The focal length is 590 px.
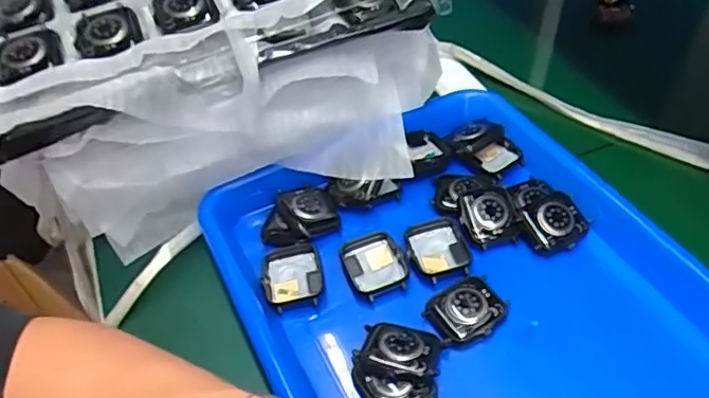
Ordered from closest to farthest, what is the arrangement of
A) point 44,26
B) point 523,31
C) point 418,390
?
point 418,390 < point 44,26 < point 523,31

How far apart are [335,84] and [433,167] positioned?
0.318ft

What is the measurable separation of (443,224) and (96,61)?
0.772ft

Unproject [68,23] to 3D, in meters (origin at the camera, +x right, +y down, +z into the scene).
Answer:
(-0.183, -0.112, 0.392)

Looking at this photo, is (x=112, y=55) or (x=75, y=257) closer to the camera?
(x=112, y=55)

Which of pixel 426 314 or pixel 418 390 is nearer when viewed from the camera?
pixel 418 390

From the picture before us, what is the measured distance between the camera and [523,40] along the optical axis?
0.99m

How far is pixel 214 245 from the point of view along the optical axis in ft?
1.33

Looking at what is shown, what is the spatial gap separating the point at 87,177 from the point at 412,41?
233 mm

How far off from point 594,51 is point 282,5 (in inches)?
33.32

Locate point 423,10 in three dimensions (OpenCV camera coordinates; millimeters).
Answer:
(47, -127, 396)

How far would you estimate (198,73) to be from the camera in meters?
0.37

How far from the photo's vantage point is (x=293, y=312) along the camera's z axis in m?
0.37

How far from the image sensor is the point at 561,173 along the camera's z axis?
42.6 centimetres

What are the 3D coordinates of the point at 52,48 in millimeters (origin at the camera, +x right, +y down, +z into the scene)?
(-190, -95, 387)

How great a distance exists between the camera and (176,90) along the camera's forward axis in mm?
375

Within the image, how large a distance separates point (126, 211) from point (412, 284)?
20.0cm

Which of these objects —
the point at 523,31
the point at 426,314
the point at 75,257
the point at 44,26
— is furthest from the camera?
the point at 523,31

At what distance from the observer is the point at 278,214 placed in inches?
16.62

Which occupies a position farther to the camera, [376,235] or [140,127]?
[376,235]

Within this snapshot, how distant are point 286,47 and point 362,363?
20.1cm

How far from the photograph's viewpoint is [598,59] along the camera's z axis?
1068 millimetres

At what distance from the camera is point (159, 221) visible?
0.43 metres
